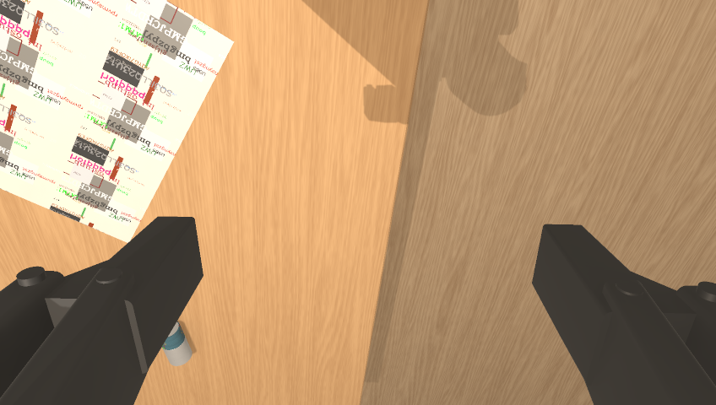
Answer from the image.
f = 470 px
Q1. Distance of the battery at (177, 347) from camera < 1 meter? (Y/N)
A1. Y

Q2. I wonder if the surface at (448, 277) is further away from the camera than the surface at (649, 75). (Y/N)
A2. Y

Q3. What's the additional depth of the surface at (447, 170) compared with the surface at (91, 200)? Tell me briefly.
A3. 0.88 meters more distance.

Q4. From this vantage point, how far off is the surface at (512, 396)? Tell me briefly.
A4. Depth: 2.12 meters.

